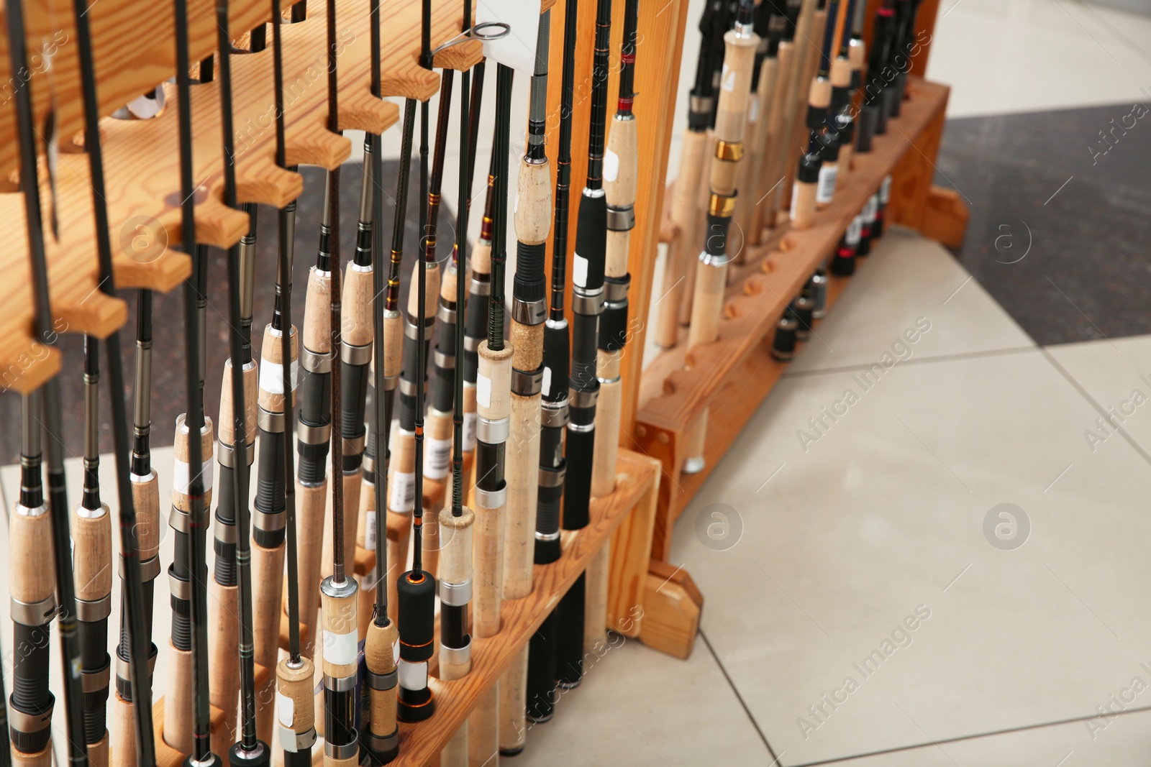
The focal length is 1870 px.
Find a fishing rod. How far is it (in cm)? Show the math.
Position in the image: (524, 379)
Edge pixels: (506, 752), (547, 11)
Span in pixels = √((547 - 506)² + (752 - 11)²) = 742 px
True span ≈ 65.8 cm
Depth = focal length · true span / span in pixels = 1870 · 65.8 / 742 = 165.8 cm
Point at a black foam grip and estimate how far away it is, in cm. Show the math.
Position in the image: (270, 487)
Edge pixels: (267, 548), (272, 431)
Span in pixels = √((272 - 267)² + (548 - 431)²) = 117 px
True span ≈ 9.9 cm
Depth = focal length · true span / span in pixels = 1870 · 9.9 / 117 = 158.2 cm
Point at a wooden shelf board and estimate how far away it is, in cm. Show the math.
Position in the image: (783, 278)
Edge pixels: (648, 423), (942, 85)
Span in pixels = √((942 - 648)² + (423 - 85)²) = 448 px
True span ≈ 51.8 cm
Depth = focal length · true span / span in pixels = 1870 · 51.8 / 448 = 216.2 cm
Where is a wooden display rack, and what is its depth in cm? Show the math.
Position in the image: (769, 298)
Edge pixels: (652, 553), (949, 91)
Span in pixels = √((949 - 652)² + (553 - 91)²) = 549 px
True span ≈ 66.0 cm
Depth = focal length · true span / span in pixels = 1870 · 66.0 / 549 = 224.8 cm
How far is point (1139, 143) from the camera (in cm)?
312.1
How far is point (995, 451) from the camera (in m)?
2.334
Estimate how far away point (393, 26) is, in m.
1.464
